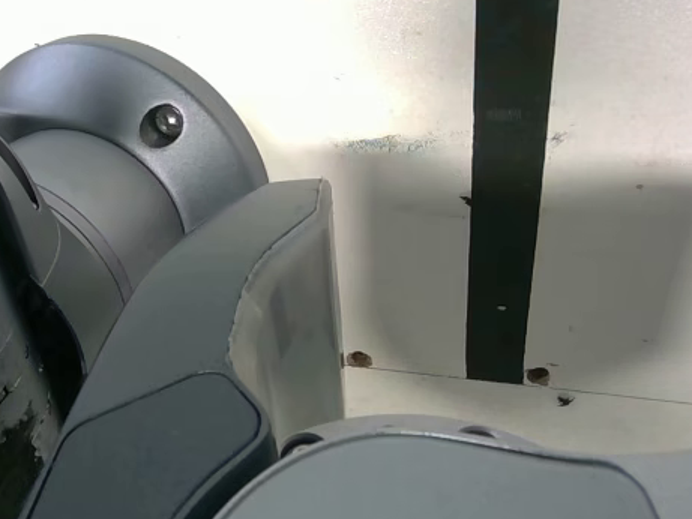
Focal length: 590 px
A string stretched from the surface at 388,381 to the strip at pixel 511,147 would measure 10 centimetres.
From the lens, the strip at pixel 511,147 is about 17 centimetres away.
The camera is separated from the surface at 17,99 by 17 centimetres.
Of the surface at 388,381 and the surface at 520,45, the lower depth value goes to the surface at 520,45.
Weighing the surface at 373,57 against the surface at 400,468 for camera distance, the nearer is the surface at 400,468.
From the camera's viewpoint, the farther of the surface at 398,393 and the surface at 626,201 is the surface at 398,393.
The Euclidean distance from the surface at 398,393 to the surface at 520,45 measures 14 centimetres.
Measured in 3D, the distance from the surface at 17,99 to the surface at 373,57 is 10 centimetres.
